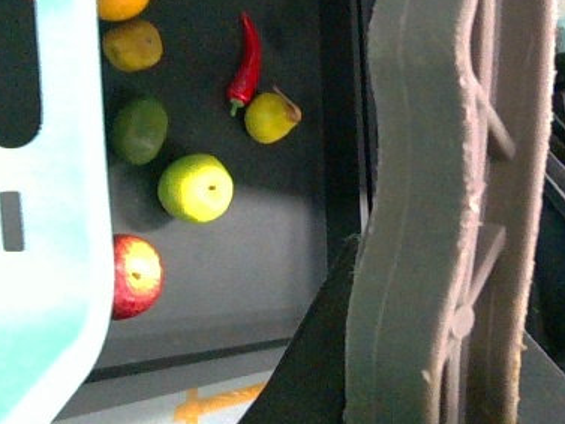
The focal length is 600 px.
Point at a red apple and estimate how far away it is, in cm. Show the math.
Pixel: (140, 280)
Edge pixels: (137, 315), (139, 238)
Apparent size = √((139 − 137)² + (315 − 238)²) = 77 px
Actual size ≈ 7.4 cm
Distance = focal length × actual size / apparent size = 600 × 7.4 / 77 = 57.7 cm
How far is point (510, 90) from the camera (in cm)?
6.6
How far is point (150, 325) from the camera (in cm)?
63.3
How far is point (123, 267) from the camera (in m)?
0.554
